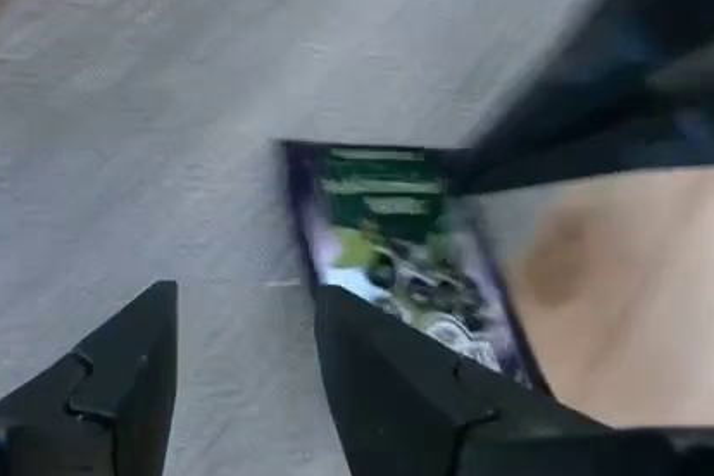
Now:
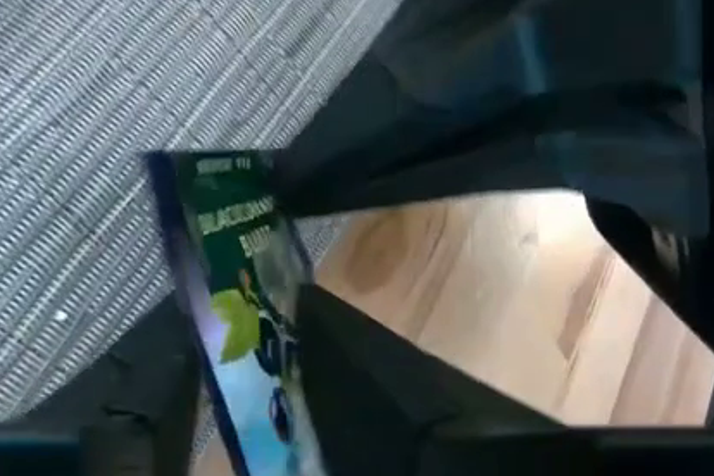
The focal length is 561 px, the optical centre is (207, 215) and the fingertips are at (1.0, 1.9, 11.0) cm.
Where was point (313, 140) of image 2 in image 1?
[478, 130]
